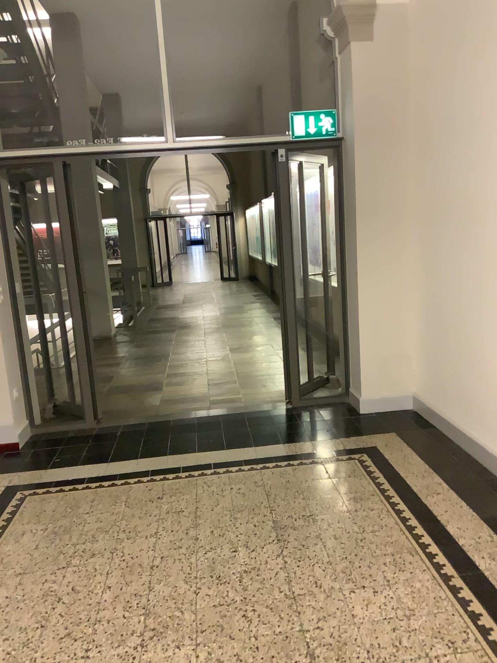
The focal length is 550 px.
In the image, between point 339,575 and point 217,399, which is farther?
point 217,399

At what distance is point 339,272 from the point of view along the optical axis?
15.5ft

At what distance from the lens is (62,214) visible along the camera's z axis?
4.22 metres

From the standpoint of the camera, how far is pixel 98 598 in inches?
91.3

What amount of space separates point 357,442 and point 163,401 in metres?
1.90

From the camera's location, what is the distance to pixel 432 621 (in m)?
2.06

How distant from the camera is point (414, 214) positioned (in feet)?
13.5

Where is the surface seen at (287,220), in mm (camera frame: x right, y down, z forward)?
(327, -852, 4500)

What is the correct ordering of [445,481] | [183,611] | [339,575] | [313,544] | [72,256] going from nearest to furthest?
[183,611], [339,575], [313,544], [445,481], [72,256]

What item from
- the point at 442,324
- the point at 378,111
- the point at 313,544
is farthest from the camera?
the point at 378,111

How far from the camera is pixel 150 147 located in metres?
4.25

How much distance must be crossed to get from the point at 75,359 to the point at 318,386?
7.10ft

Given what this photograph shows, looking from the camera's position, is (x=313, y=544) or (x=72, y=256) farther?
(x=72, y=256)

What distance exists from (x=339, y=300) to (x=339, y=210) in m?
0.81

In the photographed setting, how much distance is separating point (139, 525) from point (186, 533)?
28 centimetres

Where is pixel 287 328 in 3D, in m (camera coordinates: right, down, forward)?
(0.33, 0.04, 4.52)

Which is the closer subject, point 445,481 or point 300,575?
point 300,575

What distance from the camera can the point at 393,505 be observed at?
9.56ft

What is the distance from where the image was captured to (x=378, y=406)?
14.5 feet

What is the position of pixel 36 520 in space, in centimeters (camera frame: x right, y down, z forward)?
(-115, 107, 299)

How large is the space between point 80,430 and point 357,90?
3380 millimetres

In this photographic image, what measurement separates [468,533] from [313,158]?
3.24 meters

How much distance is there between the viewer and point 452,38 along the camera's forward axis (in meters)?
3.31
